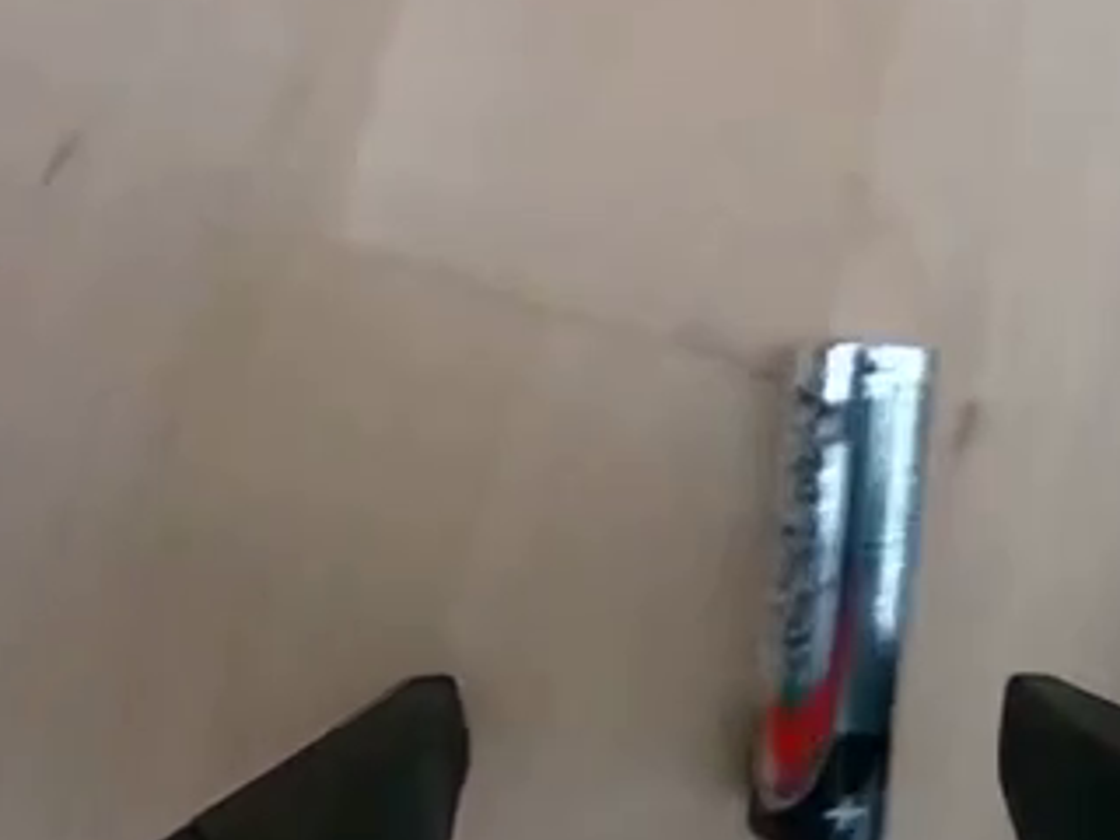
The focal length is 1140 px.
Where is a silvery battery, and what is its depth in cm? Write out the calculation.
Position in the image: (852, 505)
Edge pixels: (773, 592), (909, 605)
Apparent span = √((909 − 773)² + (605 − 592)²) = 137 px
True span ≈ 1.2 cm
Depth = focal length × true span / apparent span = 1140 × 1.2 / 137 = 10.0 cm
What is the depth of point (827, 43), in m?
0.105
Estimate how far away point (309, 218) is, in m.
0.096
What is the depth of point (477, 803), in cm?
10.7
